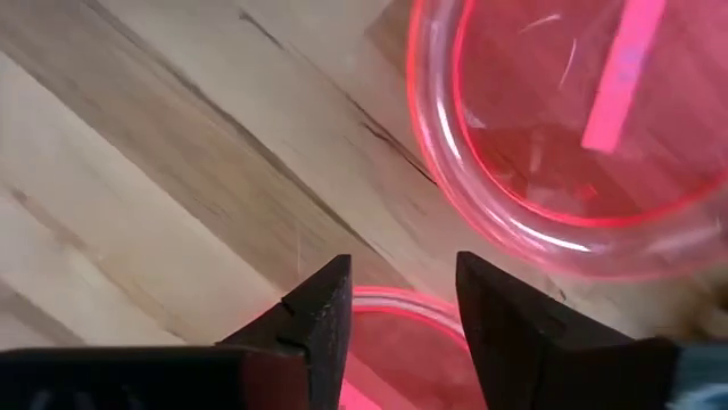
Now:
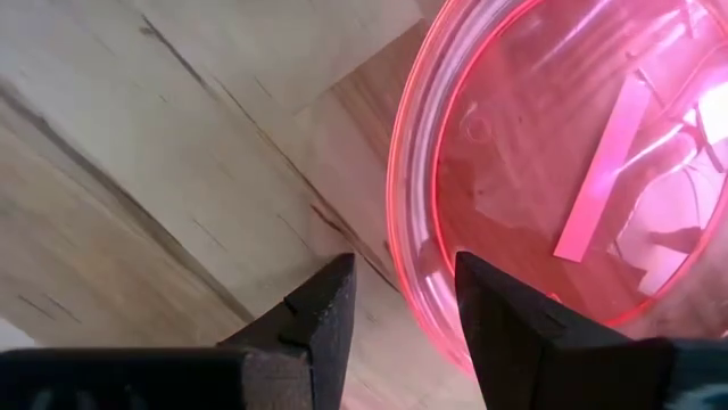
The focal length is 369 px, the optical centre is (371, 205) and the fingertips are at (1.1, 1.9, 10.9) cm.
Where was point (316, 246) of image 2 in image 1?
[370, 153]
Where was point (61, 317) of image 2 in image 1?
[221, 213]
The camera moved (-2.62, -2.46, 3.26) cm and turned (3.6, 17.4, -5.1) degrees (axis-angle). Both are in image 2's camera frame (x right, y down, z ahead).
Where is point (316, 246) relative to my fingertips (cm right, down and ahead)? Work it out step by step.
Same point in image 1: (370, 153)
Lens distortion: small
Without the rotation = (370, 153) rotated by (-3.6, -17.4, 5.1) degrees = (259, 170)
Shift in y = 170 - 246 = -76 px
Pixels from centre = 170 - 205 = -35 px
Depth = (focal length · move down - pixels from centre · move ahead) / shift = (369 · (-2.46) - (-35) · 3.26) / (-76) = (-907.74 - (-114.1)) / (-76) = -793.64 / (-76) = 10.4 cm
Right of the camera = (x - centre x) · depth / focal length = (316 - 371) · 10.4 / 369 = -1.6 cm
Down from the camera = (y - centre y) · depth / focal length = (246 - 205) · 10.4 / 369 = 1.2 cm
Offset = (right, down, depth) - fingertips = (-1.6, 1.2, 10.4) - (1.1, 1.9, 10.9) = (-2.7, -0.7, -0.5) cm
Between the fingers? maybe
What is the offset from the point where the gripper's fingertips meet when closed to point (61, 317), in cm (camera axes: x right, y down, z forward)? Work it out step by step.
Same point in image 1: (221, 213)
Lens distortion: small
Without the rotation = (221, 213) rotated by (-3.6, -17.4, 5.1) degrees = (65, 219)
Shift in y = 219 - 317 = -98 px
Pixels from centre = 219 - 205 = 14 px
Depth = (focal length · move down - pixels from centre · move ahead) / shift = (369 · (-2.46) - 14 · 3.26) / (-98) = (-907.74 - 45.64) / (-98) = -953.38 / (-98) = 9.7 cm
Right of the camera = (x - centre x) · depth / focal length = (61 - 371) · 9.7 / 369 = -8.1 cm
Down from the camera = (y - centre y) · depth / focal length = (317 - 205) · 9.7 / 369 = 2.9 cm
Offset = (right, down, depth) - fingertips = (-8.1, 2.9, 9.7) - (1.1, 1.9, 10.9) = (-9.2, 1.0, -1.2) cm
Between the fingers? no
